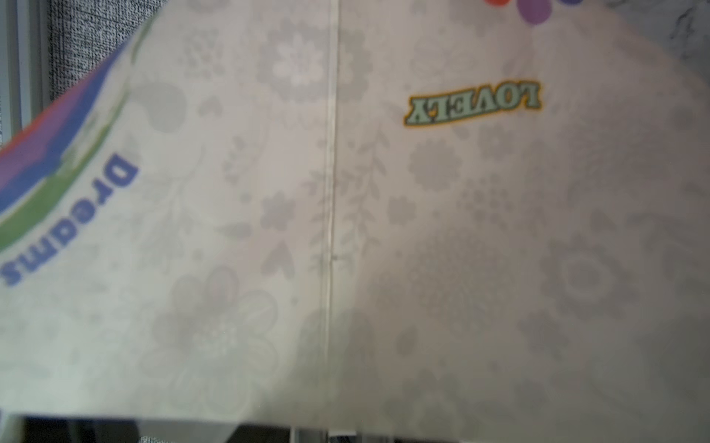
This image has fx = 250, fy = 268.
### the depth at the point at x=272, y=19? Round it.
Close to 3 in.

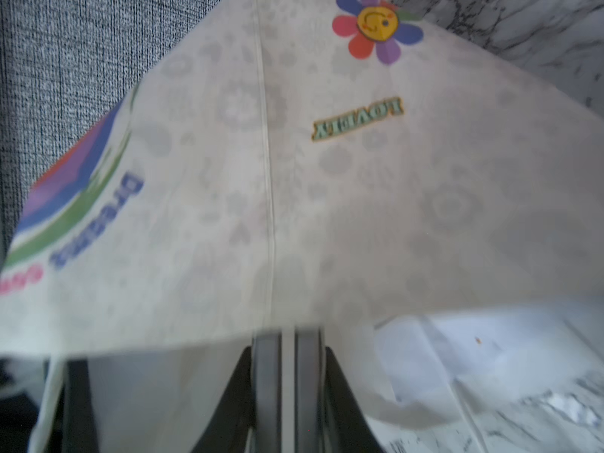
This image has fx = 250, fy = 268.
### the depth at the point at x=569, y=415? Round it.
Close to 5 in.

